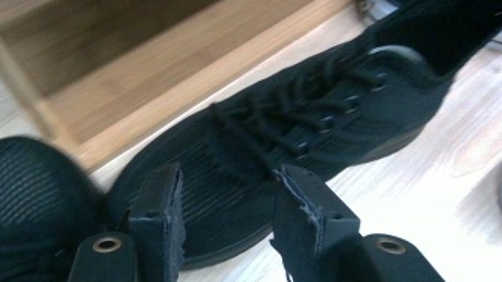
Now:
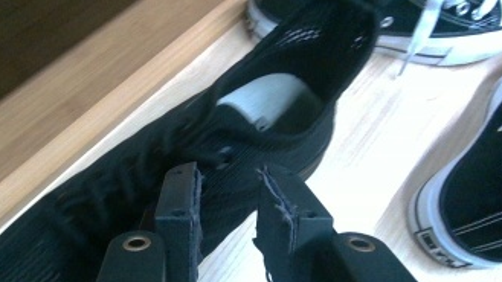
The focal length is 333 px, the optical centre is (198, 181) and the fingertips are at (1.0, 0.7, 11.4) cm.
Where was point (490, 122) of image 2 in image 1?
out of view
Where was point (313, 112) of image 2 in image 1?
[447, 66]
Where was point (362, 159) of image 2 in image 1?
[459, 137]
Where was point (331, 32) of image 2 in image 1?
[470, 1]
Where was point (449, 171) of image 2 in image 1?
out of view
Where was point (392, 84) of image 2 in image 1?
[496, 76]
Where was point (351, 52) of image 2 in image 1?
[488, 21]
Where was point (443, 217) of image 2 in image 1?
out of view
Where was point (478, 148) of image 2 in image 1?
out of view
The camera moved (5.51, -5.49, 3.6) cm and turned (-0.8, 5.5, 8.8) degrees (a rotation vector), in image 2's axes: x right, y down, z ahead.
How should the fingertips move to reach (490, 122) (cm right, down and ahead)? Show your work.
In image 1: out of view, so can't triangulate
Depth ≈ 24.3 cm
Right of the camera ≈ 21.6 cm
Down from the camera ≈ -4.4 cm
Offset = (right, down, depth) − fingertips = (21.6, -4.4, 24.3) − (1.0, 0.7, 11.4) = (20.6, -5.1, 12.9) cm
Between the fingers? no
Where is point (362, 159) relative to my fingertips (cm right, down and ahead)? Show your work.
In image 1: (459, 137)
Lens distortion: small
With the camera's turn undone = (459, 137) rotated by (0.8, -5.5, -8.8) degrees = (402, 101)
Shift in y = 101 − 159 = -58 px
Pixels from centre = 101 − 181 = -80 px
Depth = (focal length × move down − pixels from centre × move ahead) ÷ shift = (333 × (-5.49) − (-80) × 3.6) ÷ (-58) = (-1828.17 − (-288)) ÷ (-58) = -1540.17 ÷ (-58) = 26.6 cm
Right of the camera = (x − centre x) × depth ÷ focal length = (362 − 198) × 26.6 ÷ 333 = 13.1 cm
Down from the camera = (y − centre y) × depth ÷ focal length = (159 − 181) × 26.6 ÷ 333 = -1.8 cm
Offset = (right, down, depth) − fingertips = (13.1, -1.8, 26.6) − (1.0, 0.7, 11.4) = (12.1, -2.5, 15.2) cm
Between the fingers? no
